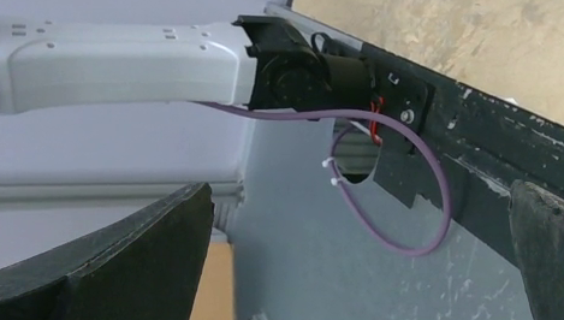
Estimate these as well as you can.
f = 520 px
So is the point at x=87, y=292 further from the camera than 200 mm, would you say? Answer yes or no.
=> no
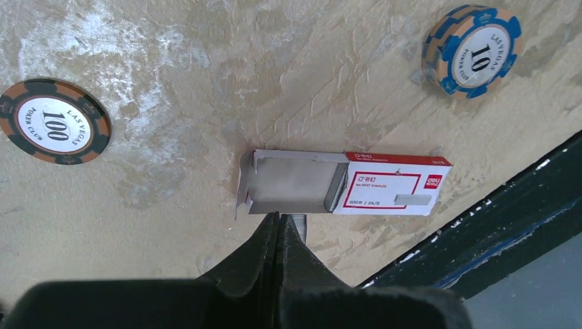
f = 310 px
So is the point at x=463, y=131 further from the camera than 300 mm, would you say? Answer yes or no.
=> no
